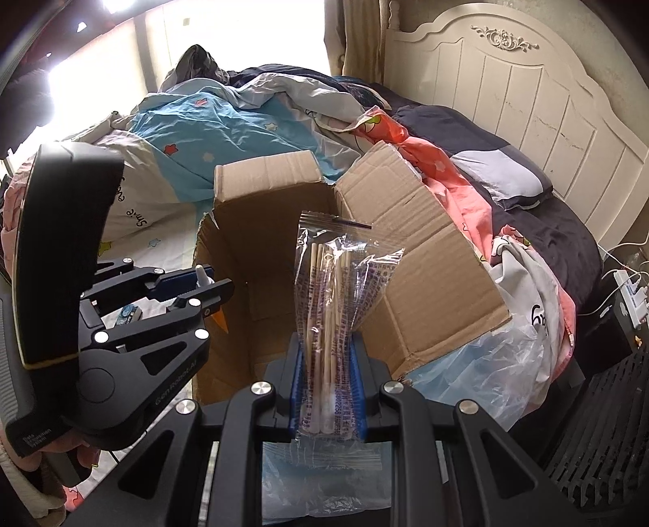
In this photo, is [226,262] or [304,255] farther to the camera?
[226,262]

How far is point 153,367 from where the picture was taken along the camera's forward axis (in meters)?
0.086

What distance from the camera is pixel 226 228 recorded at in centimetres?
29.8

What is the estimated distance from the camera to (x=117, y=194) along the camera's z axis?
0.395 metres

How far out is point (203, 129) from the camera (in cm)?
41.6

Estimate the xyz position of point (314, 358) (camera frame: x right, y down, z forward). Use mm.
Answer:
(-4, 35, 106)

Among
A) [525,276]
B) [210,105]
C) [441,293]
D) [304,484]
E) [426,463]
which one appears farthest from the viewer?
[210,105]

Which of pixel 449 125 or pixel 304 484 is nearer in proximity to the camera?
pixel 304 484

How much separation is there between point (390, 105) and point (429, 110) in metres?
0.215

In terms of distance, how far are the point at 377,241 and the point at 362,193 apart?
123 mm

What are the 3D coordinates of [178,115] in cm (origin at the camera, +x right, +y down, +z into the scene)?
(-31.9, -35.4, 38.9)

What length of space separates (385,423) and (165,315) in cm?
11.1

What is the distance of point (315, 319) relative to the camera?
11.4 cm

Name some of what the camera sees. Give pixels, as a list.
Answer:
- crumpled clear plastic bag (487, 365)

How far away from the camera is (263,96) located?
0.466m

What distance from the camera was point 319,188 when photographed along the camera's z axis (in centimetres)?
29.0

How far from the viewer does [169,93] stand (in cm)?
40.9

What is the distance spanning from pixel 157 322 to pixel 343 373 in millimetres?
92
